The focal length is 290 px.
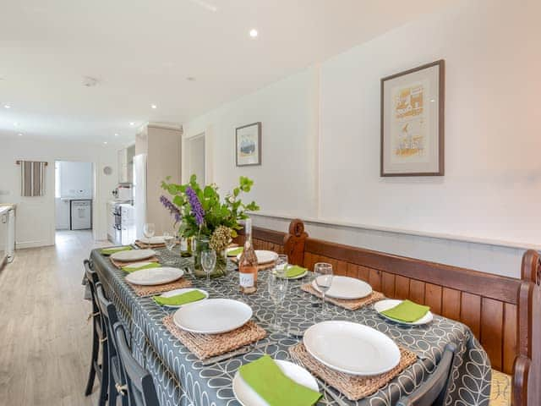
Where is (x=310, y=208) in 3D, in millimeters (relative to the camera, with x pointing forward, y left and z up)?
(2533, -353, -48)

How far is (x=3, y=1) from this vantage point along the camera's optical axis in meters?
1.60

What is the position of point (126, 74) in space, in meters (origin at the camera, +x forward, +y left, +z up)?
(2.62, 1.31, 1.17)

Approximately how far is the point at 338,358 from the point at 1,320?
3394mm

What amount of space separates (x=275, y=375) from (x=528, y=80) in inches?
68.1

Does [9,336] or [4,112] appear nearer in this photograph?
[9,336]

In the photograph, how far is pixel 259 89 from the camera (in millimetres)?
3066

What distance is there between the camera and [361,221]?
2.14 metres

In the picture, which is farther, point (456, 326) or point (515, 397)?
point (456, 326)

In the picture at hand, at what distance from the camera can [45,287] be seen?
367 cm

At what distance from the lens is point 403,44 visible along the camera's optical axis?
187cm

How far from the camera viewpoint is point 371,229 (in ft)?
6.73

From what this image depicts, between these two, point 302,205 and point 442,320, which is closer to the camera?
point 442,320

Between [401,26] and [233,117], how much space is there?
212 cm

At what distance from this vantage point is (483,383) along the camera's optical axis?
92cm

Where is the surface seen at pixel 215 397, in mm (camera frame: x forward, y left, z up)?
(663, 125, -446)

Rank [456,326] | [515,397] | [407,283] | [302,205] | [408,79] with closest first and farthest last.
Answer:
[515,397] → [456,326] → [407,283] → [408,79] → [302,205]

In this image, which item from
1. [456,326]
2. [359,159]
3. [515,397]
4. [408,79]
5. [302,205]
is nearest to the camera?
[515,397]

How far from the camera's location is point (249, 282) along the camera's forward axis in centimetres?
131

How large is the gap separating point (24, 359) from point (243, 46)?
9.21 ft

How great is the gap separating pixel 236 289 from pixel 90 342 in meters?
1.81

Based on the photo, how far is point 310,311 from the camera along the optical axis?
1.13 meters

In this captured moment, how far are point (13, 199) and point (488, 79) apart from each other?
26.7 ft
